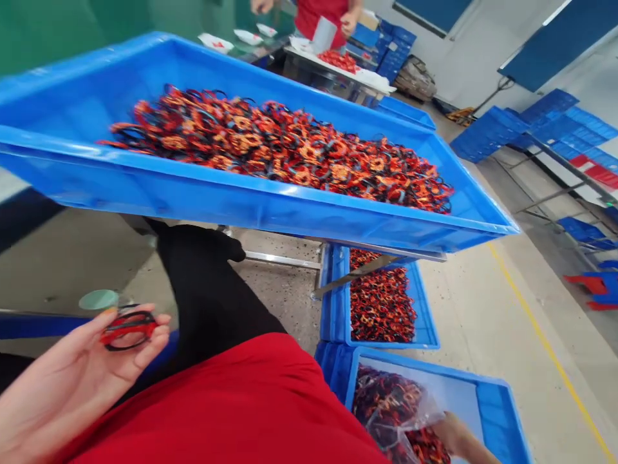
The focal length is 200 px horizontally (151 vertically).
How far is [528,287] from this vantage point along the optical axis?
1.65 metres

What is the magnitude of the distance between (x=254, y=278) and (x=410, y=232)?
84.1 centimetres

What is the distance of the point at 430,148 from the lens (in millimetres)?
483

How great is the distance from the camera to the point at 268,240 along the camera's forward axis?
3.780ft

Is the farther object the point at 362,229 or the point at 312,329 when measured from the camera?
the point at 312,329

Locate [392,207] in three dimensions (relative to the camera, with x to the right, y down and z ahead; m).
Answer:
(0.100, -0.039, 0.235)

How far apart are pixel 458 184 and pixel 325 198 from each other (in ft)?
1.14

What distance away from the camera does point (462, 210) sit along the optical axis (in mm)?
370

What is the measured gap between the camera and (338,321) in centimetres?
76.4

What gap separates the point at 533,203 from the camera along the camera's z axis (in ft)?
9.71

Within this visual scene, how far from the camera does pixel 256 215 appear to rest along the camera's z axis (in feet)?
0.92

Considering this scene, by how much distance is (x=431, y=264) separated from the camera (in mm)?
1329

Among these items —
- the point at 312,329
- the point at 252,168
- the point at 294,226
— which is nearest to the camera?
the point at 294,226

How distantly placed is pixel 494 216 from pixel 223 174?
0.41 meters

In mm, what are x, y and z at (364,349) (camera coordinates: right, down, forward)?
(177, 494, 620)

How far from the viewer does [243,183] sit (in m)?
0.20

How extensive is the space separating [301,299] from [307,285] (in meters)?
0.09

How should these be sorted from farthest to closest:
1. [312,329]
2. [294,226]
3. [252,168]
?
[312,329] > [252,168] > [294,226]

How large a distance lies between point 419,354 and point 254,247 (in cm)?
110.8

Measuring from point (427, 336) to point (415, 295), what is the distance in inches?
8.24

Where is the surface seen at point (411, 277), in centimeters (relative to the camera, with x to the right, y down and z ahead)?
(50.1, 29.3, 93.6)

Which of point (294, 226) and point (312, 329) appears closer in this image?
point (294, 226)
